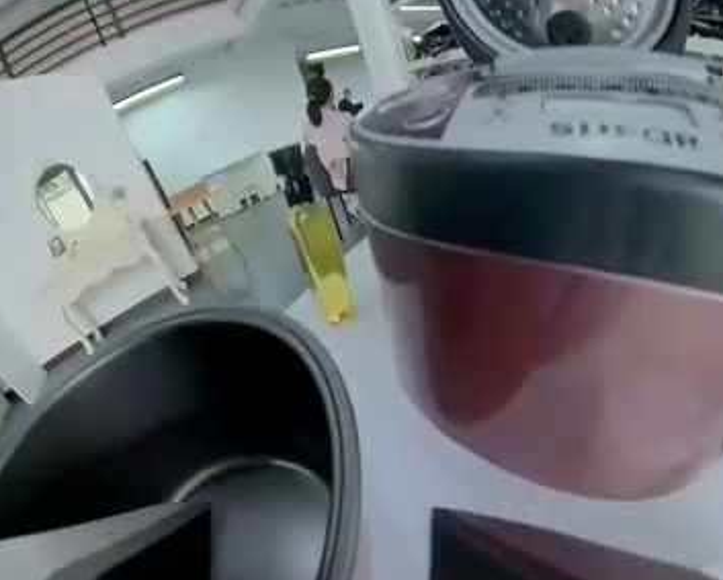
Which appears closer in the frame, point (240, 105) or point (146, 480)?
point (146, 480)

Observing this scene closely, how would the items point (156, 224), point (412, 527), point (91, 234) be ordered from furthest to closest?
point (156, 224) → point (91, 234) → point (412, 527)

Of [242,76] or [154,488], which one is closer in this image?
[154,488]

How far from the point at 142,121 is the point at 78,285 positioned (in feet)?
9.943

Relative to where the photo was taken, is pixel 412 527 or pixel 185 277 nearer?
pixel 412 527

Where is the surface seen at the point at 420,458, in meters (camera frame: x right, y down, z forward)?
(0.047, 0.122, 0.205)

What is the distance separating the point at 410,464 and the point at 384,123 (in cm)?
20.9

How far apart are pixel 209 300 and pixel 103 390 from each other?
2.493 m

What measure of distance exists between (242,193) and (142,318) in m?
3.085

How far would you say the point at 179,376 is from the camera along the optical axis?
7.14 inches

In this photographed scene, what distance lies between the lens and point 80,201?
1936 mm

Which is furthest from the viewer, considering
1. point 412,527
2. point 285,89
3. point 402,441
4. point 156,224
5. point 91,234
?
point 285,89

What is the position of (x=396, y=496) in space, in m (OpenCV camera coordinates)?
(0.028, 0.140, 0.182)

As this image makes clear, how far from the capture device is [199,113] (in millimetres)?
4090

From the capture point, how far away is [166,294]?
2.456m

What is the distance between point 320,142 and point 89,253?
1980mm

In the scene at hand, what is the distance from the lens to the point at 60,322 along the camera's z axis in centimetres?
201.9

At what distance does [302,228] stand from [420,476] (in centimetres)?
25.3

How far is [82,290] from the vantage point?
1974 millimetres

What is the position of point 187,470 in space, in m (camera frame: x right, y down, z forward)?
(-0.135, 0.136, 0.188)

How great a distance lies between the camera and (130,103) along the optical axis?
3475 millimetres

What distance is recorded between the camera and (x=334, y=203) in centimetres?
257.5

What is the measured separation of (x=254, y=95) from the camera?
4.482m
